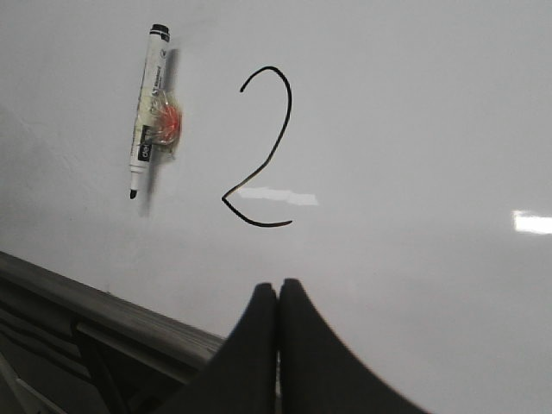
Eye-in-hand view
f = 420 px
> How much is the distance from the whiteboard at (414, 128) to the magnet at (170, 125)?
approximately 0.194 metres
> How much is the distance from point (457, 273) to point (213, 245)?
approximately 0.171 metres
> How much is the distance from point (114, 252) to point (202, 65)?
approximately 0.183 metres
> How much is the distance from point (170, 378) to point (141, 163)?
approximately 0.175 metres
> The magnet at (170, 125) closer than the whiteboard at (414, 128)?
no
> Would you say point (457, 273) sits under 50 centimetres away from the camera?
yes
